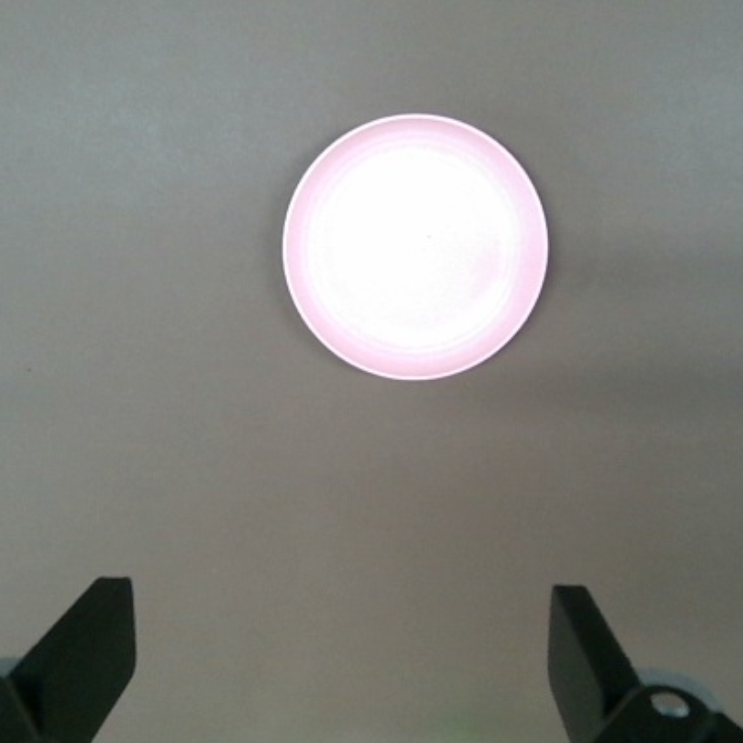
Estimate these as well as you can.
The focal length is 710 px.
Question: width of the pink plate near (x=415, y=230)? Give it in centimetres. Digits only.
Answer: 20

